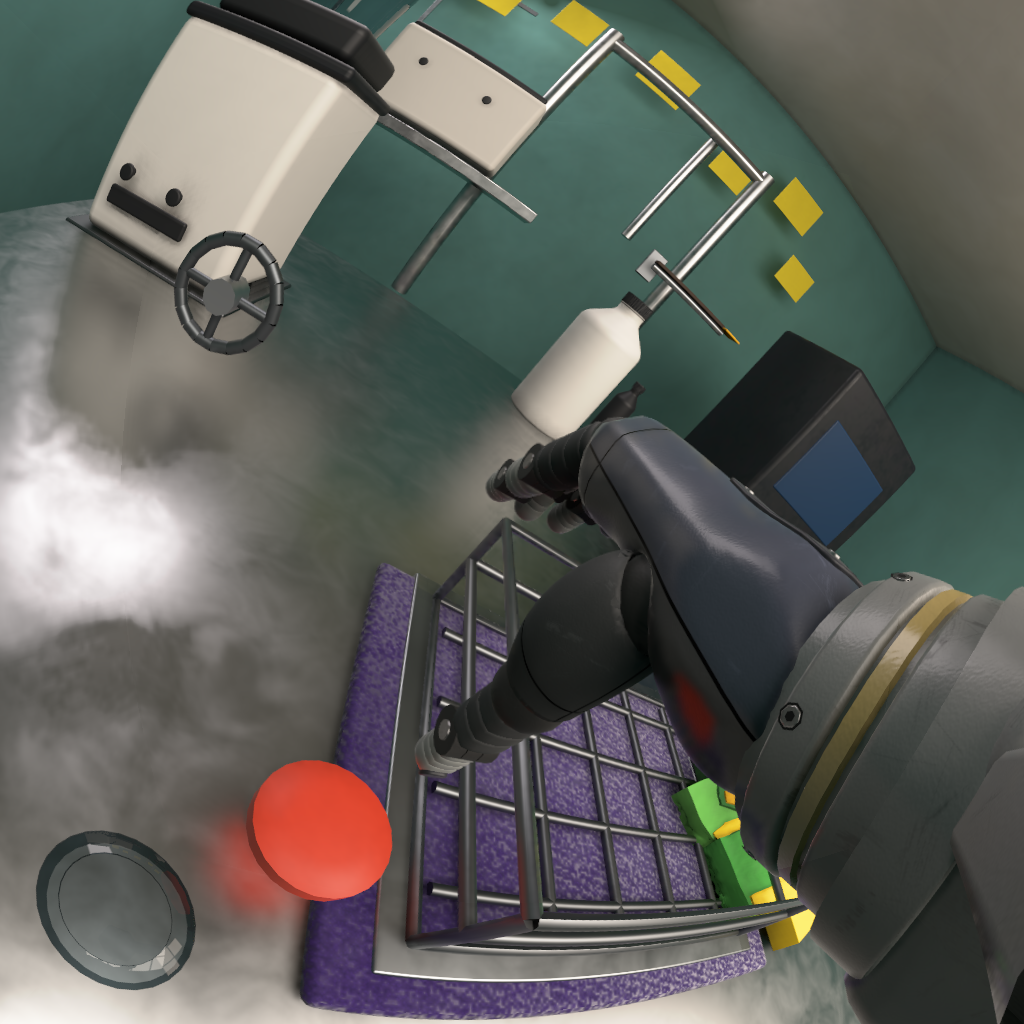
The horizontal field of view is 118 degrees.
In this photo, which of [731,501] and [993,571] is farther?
[993,571]

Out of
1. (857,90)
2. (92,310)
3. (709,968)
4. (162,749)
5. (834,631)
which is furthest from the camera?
(857,90)

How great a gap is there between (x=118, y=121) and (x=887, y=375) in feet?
13.380

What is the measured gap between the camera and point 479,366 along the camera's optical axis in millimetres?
1215

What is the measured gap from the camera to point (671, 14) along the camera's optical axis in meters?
1.297

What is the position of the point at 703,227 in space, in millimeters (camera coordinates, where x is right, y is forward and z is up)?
(861, 1876, 1279)

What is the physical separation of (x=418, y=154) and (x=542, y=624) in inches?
87.00

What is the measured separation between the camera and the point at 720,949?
31.3 cm

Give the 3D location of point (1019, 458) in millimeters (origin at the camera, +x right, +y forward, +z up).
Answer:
(2428, 1487, 256)

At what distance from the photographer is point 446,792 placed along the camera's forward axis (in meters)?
0.302

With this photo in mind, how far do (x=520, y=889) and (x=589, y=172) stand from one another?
89.11 inches

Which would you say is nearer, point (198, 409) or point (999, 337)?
point (198, 409)

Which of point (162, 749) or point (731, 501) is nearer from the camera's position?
point (731, 501)

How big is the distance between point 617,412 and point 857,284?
1.914 m

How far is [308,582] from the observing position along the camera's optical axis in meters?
0.389

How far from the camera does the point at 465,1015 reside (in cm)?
18.3

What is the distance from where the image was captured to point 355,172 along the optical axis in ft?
5.554

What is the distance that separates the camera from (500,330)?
2134mm

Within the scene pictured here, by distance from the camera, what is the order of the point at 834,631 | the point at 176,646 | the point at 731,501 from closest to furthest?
the point at 834,631, the point at 731,501, the point at 176,646

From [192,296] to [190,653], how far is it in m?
0.543

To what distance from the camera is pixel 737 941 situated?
330 mm

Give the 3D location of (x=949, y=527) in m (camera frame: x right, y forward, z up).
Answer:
(2.100, 1.744, -0.074)
